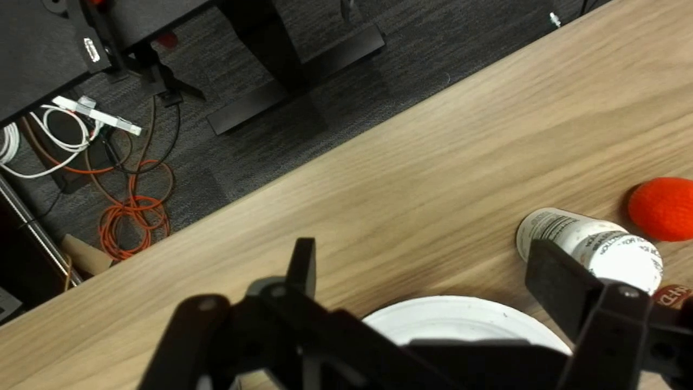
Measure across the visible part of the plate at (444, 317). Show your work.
True size: about 12.4 cm
Edge pixels: (365, 317), (545, 327)
Size in pixels = sqrt((545 - 365)^2 + (327 - 317)^2) = 180 px
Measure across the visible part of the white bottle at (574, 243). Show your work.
True size: about 8.7 cm
Edge pixels: (518, 228), (662, 267)
Size in pixels = sqrt((662 - 518)^2 + (267 - 228)^2) = 149 px
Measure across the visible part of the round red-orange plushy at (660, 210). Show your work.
True size: about 4.1 cm
Edge pixels: (660, 177), (660, 240)
Size in pixels = 240 - 177 = 63 px
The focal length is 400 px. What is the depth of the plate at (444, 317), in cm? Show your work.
Distance = focal length * true size / size in pixels = 400 * 12.4 / 180 = 27.6 cm
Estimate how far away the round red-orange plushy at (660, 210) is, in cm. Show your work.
Distance = focal length * true size / size in pixels = 400 * 4.1 / 63 = 26.0 cm
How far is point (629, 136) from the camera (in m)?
0.28
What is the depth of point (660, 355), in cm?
11.2
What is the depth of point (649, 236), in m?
0.29
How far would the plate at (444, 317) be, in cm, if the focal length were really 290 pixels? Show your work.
Distance = focal length * true size / size in pixels = 290 * 12.4 / 180 = 20.0 cm
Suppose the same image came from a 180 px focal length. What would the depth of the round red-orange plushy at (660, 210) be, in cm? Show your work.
Distance = focal length * true size / size in pixels = 180 * 4.1 / 63 = 11.7 cm
